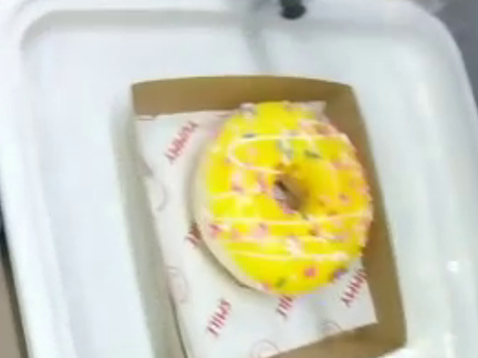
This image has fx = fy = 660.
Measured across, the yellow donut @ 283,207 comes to 3.5 inches.
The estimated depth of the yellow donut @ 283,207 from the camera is 11.9 inches.
